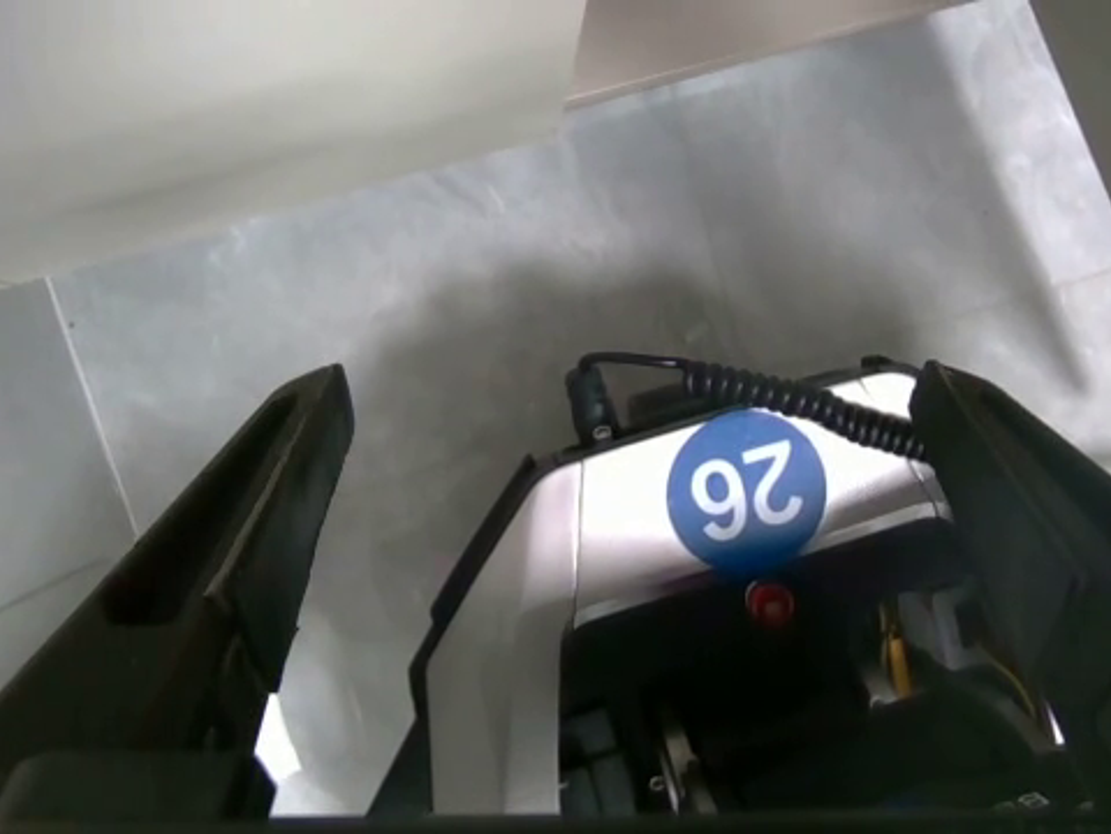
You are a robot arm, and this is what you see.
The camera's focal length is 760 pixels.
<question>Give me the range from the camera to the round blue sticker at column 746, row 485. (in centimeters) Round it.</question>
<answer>approximately 44 centimeters</answer>
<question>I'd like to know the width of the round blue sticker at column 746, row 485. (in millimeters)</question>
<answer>approximately 95 millimeters</answer>
